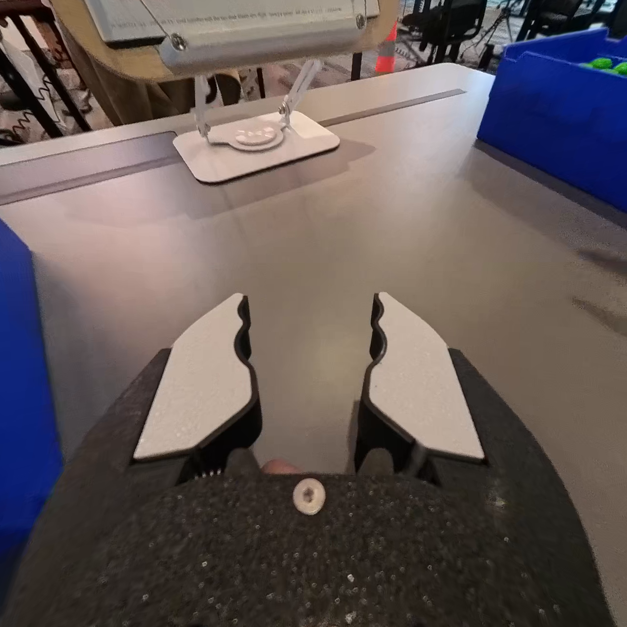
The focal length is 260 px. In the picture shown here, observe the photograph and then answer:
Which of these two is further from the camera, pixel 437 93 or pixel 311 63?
pixel 437 93

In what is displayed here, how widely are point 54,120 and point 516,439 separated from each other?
267.8 centimetres

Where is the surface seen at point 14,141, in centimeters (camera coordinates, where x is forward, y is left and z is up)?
(182.9, 207.6, 119.3)

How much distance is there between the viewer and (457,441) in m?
0.06

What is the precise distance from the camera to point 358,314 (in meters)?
0.23

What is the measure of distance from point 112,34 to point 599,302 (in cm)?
46.9

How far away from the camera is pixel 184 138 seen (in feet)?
1.36

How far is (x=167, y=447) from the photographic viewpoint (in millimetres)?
61

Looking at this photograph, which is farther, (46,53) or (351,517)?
(46,53)

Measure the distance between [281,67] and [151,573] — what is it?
437.1cm

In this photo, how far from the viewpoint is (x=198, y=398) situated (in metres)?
0.07

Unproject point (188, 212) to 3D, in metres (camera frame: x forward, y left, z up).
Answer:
(0.311, 0.147, 0.120)

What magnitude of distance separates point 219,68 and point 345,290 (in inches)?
9.81

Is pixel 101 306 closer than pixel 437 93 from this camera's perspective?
Yes

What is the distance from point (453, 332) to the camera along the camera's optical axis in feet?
0.70

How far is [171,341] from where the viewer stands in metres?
0.21

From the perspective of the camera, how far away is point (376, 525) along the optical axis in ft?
0.15
